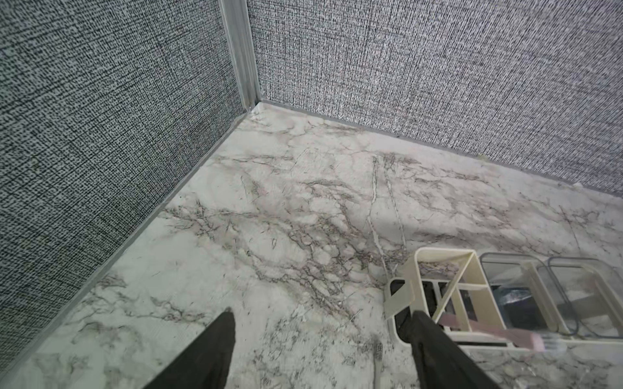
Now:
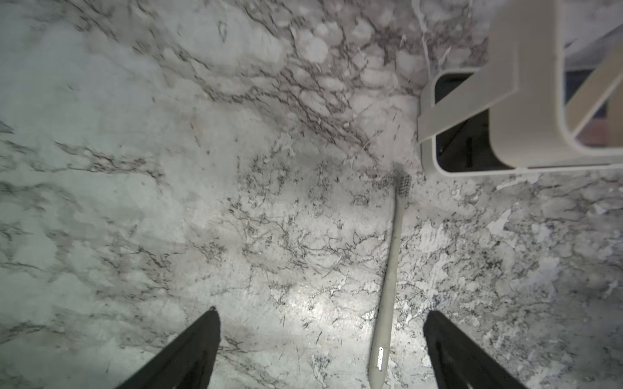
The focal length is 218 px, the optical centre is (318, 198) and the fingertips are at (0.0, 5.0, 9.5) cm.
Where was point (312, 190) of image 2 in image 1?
[315, 349]
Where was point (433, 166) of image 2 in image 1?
[396, 338]
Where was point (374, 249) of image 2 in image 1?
out of view
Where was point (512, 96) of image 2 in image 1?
[413, 302]
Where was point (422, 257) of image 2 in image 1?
out of view
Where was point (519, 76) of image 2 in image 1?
[414, 293]
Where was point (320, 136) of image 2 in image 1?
[323, 309]
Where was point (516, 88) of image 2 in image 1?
[414, 298]
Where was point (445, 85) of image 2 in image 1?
[395, 285]
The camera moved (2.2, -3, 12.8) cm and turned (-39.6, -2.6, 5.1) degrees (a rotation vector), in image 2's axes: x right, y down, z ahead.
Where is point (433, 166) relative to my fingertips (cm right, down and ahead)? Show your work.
In image 1: (396, 338)
Lens distortion: small
Corrected for the turn = (396, 338) rotated by (39.6, 2.6, -5.1) degrees = (400, 166)
Disparity in x = 400 - 433 = -33 px
Pixels from centre = 400 - 318 = 82 px
Depth = (focal length × move right - pixels from centre × move ahead) / disparity = (218 × 2.2 - 82 × 12.8) / (-33) = (479.6 - 1049.6) / (-33) = -570 / (-33) = 17.3 cm
Right of the camera = (x - centre x) × depth / focal length = (433 - 318) × 17.3 / 218 = 9.1 cm
Down from the camera = (y - centre y) × depth / focal length = (166 - 198) × 17.3 / 218 = -2.5 cm
Offset = (right, down, depth) - fingertips = (9.1, -2.5, 17.3) - (0.0, 5.0, 9.5) = (9.1, -7.5, 7.8) cm
Between the fingers? no
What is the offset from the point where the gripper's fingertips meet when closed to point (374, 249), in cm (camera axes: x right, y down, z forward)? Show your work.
In image 1: out of view, so can't triangulate
Estimated depth ≈ 19.3 cm
Right of the camera ≈ 5.0 cm
Down from the camera ≈ 4.3 cm
Offset = (right, down, depth) - fingertips = (5.0, 4.3, 19.3) - (0.0, 5.0, 9.5) = (5.0, -0.7, 9.8) cm
Between the fingers? no
